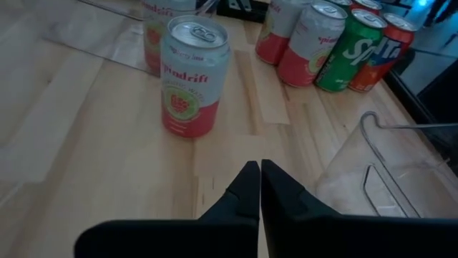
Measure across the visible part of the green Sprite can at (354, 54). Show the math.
Real size ≈ 5.2 cm
Edge pixels: (336, 45), (366, 60)
Size in pixels = √((366 − 336)² + (60 − 45)²) = 34 px
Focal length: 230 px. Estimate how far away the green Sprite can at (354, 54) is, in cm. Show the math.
Depth = focal length × real size ÷ size in pixels = 230 × 5.2 ÷ 34 = 35.2 cm
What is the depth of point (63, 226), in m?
0.20
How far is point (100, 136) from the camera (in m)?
0.26
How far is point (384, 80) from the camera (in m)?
0.48
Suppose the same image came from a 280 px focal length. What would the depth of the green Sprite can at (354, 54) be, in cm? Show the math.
Depth = focal length × real size ÷ size in pixels = 280 × 5.2 ÷ 34 = 42.8 cm
